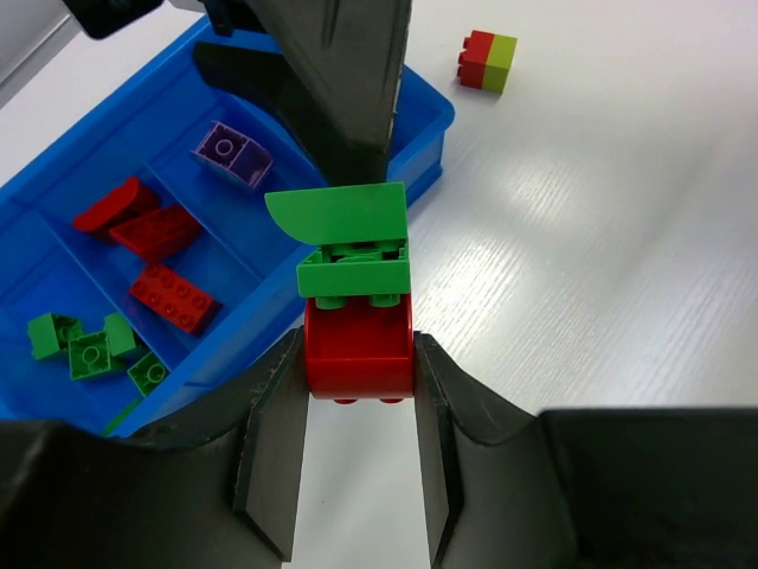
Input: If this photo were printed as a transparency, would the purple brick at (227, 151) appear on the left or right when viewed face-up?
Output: left
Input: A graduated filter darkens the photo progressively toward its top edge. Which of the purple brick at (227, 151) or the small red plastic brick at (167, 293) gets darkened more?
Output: the purple brick
